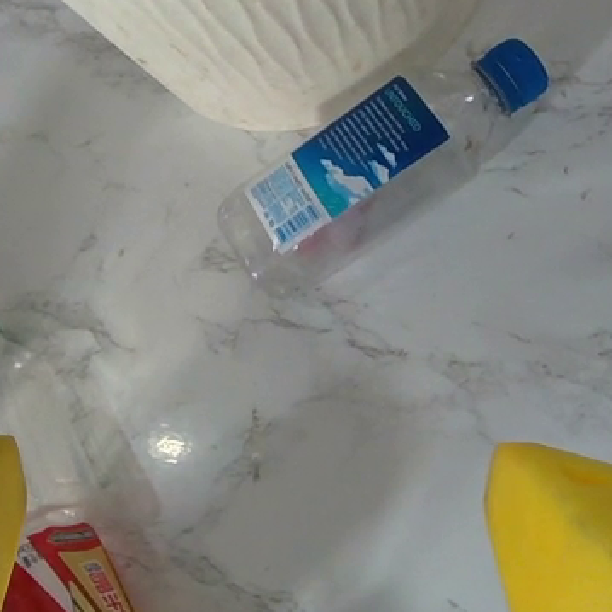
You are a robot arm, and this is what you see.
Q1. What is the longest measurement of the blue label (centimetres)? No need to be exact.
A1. 9 centimetres

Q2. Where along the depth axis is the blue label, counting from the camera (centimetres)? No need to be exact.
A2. 30 centimetres

